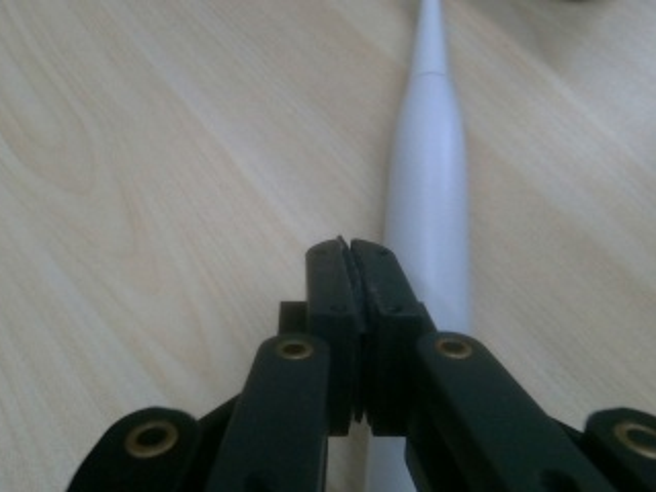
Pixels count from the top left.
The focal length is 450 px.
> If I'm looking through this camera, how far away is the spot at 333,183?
6.3 in, roughly.
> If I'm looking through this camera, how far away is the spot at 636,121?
7.2 in, roughly.
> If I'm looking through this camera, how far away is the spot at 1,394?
4.9 in, roughly.
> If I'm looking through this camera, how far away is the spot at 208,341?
5.3 in, roughly.
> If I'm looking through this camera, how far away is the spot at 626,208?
6.6 in, roughly.
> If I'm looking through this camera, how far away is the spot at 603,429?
2.3 in, roughly.
